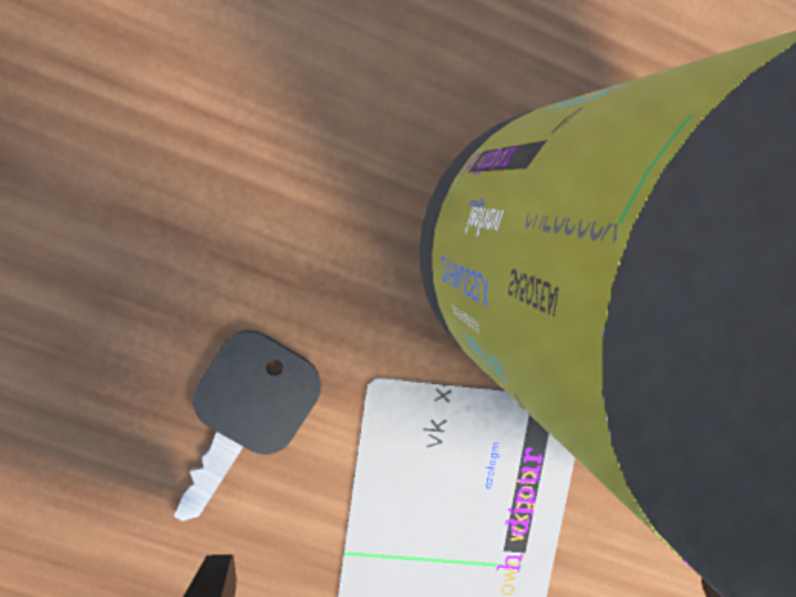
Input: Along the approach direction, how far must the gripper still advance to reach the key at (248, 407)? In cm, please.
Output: approx. 2.5 cm
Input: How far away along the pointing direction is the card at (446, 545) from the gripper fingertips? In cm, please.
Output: approx. 2.1 cm
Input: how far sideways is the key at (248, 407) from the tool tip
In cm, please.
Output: 4.9 cm to the left
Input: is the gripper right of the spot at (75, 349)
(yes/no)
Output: yes
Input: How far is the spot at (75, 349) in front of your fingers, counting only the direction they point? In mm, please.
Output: approx. 28 mm
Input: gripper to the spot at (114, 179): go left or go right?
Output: left
